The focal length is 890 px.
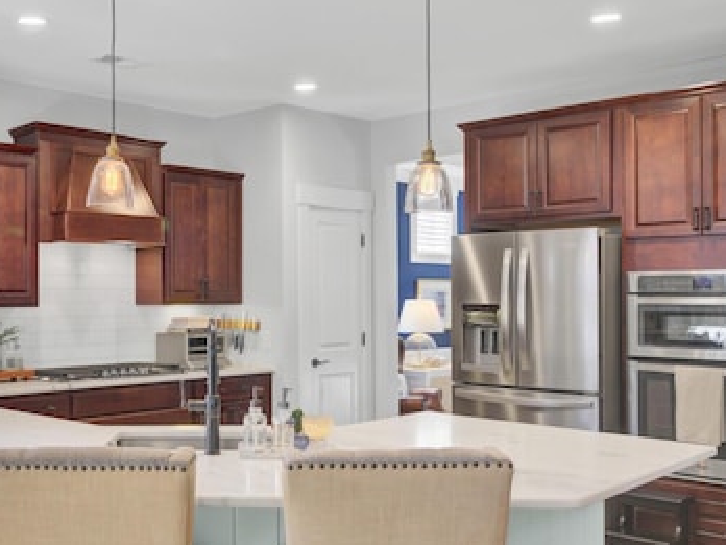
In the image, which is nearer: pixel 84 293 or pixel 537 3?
pixel 537 3

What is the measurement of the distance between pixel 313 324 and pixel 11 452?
432 cm

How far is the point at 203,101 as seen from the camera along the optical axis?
19.3 ft

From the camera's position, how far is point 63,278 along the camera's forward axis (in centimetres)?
548

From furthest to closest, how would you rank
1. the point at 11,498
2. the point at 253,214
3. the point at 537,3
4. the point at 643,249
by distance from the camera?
the point at 253,214, the point at 643,249, the point at 537,3, the point at 11,498

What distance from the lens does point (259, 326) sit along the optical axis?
6102 mm

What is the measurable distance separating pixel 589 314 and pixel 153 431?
2.64 m

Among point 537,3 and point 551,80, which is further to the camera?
point 551,80

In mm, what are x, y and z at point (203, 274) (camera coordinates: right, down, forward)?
(-1084, 14, 5982)

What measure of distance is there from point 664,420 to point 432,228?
523 cm

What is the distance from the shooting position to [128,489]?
6.05 feet

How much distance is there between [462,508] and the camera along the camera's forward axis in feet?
6.28

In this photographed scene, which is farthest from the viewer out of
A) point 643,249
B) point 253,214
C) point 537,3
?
point 253,214

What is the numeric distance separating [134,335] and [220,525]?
3.64 meters

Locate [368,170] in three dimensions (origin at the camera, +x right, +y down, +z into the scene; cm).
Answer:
(3, -76, 673)

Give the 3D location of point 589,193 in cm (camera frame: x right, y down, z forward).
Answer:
(122, -43, 509)

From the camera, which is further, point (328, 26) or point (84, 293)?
point (84, 293)

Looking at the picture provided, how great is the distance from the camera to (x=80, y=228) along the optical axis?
512 centimetres

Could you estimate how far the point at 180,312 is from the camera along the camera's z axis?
621 cm

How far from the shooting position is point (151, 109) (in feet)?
19.8

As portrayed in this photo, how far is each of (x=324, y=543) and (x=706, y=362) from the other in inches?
129

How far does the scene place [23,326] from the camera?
207 inches

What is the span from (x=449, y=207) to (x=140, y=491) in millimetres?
1317
